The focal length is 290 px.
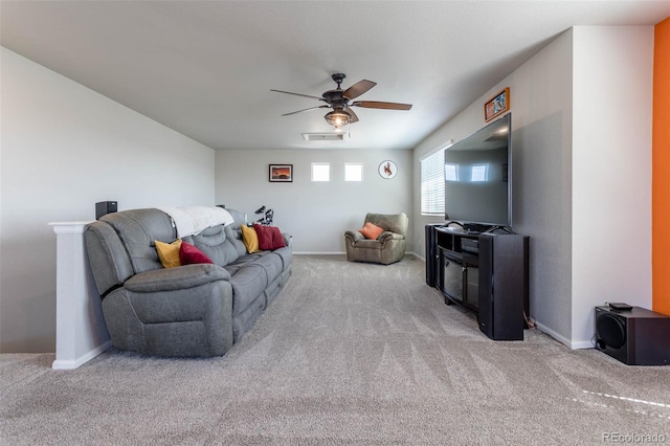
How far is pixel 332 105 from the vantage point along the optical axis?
3.17m

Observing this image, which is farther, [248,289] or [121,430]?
[248,289]

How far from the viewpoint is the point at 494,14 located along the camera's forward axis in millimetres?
2074

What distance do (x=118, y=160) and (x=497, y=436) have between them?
4.82 meters

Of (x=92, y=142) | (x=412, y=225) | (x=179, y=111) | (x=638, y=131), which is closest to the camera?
(x=638, y=131)

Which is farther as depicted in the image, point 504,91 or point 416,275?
point 416,275

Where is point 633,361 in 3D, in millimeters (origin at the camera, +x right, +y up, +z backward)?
(1974, -916, -1912)

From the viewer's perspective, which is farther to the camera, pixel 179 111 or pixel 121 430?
pixel 179 111

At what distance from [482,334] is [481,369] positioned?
0.62 m

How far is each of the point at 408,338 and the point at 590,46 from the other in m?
2.66

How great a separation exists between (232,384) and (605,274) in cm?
279

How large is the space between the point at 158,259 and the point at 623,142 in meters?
3.75

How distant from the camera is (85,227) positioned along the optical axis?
200 centimetres

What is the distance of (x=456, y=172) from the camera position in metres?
3.39

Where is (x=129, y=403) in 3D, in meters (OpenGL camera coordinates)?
(-1.11, -0.98, -1.57)

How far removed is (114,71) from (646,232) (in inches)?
195

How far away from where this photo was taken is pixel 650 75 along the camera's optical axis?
2178 millimetres

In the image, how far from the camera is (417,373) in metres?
1.84

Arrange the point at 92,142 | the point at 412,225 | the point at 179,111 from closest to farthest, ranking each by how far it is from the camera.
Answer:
the point at 92,142, the point at 179,111, the point at 412,225

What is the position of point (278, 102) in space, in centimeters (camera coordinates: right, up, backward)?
(-73, 157, -377)

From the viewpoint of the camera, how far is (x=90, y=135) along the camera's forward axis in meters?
3.44

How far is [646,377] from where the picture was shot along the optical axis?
5.84 feet

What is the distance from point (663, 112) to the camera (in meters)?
2.10
